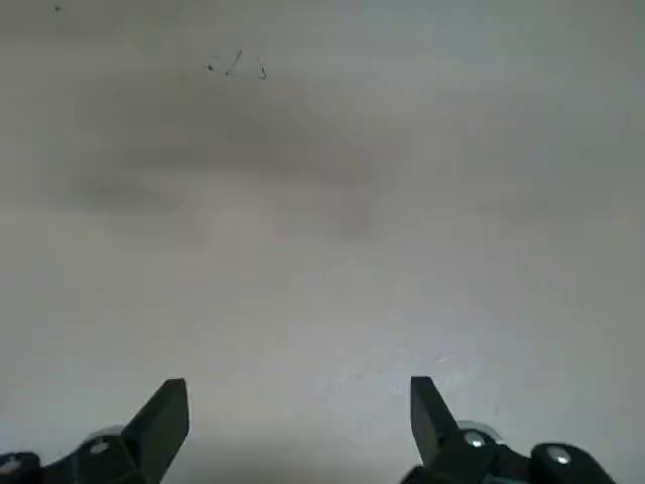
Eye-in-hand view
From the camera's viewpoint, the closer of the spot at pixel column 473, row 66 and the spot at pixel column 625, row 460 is the spot at pixel column 473, row 66.
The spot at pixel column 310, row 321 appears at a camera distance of 0.234 m.
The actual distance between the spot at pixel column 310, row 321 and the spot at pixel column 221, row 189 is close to 0.093 m.
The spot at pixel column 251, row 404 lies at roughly 0.241 m from the camera.
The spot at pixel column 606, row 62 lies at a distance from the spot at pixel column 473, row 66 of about 0.076 m.
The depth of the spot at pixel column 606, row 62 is 0.218 m.
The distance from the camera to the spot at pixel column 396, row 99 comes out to 0.216 m.
